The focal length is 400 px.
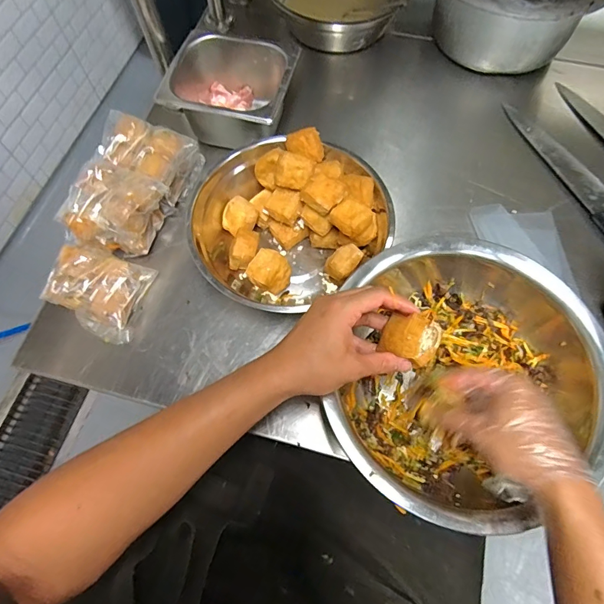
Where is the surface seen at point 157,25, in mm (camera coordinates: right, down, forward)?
(-212, -407, 593)

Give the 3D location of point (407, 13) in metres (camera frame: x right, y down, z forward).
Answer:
(0.211, -0.578, 0.807)

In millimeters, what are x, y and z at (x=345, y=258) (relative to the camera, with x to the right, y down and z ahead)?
(57, -57, 521)

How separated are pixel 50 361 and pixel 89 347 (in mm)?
52

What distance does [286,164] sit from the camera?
515 millimetres

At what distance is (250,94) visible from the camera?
0.688m

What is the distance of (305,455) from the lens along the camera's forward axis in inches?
20.67

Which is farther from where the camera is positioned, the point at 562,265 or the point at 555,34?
the point at 555,34

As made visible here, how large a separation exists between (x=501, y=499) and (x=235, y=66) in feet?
2.365

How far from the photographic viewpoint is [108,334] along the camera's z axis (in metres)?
0.519

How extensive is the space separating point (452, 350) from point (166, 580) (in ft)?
1.221

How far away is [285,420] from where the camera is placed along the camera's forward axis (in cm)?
48.2

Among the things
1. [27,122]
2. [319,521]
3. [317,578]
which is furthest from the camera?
[27,122]

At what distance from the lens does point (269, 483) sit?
486 mm

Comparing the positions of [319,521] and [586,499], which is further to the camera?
[319,521]

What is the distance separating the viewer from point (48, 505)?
0.910ft

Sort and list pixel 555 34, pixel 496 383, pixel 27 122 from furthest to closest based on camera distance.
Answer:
1. pixel 27 122
2. pixel 555 34
3. pixel 496 383

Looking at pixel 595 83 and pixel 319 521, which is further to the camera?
pixel 595 83

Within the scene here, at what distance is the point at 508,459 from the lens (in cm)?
32.3

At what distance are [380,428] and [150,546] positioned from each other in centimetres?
26.9

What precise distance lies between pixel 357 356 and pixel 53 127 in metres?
1.741

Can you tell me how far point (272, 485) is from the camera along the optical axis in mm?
486

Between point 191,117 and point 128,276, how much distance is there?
0.272 metres
